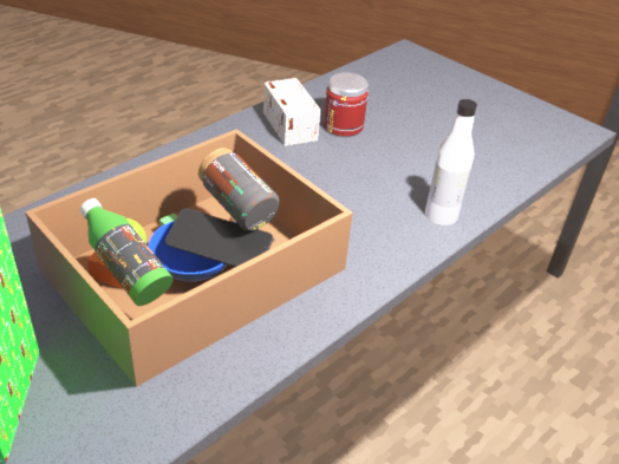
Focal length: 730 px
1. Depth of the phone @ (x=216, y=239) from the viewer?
approx. 115 centimeters
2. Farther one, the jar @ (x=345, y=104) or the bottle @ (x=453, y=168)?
the jar
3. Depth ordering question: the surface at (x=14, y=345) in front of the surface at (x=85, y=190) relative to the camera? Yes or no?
yes
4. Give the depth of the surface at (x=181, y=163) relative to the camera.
approx. 124 centimeters
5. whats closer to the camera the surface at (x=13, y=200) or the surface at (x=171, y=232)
the surface at (x=171, y=232)
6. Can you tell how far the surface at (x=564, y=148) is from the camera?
approx. 155 centimeters
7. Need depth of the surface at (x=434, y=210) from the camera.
approx. 131 centimeters
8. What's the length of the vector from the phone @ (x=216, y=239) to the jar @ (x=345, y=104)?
approx. 48 centimeters
